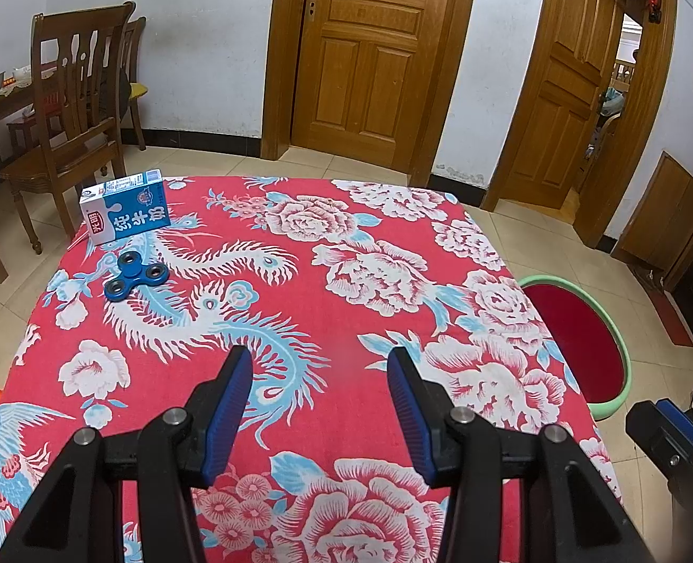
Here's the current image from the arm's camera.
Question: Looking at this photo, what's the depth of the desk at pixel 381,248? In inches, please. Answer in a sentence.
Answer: The camera is separated from the desk at pixel 381,248 by 15.3 in.

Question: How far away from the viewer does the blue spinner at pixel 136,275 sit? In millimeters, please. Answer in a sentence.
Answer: The blue spinner at pixel 136,275 lies at roughly 278 mm from the camera.

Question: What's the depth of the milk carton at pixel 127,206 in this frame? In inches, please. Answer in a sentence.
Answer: Seen from the camera, the milk carton at pixel 127,206 lies at a depth of 12.1 in.

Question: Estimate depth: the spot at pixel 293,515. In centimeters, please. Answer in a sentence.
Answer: The camera is separated from the spot at pixel 293,515 by 16.9 cm.

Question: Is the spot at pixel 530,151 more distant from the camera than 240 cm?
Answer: No.

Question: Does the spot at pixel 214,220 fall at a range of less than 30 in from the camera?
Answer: Yes.

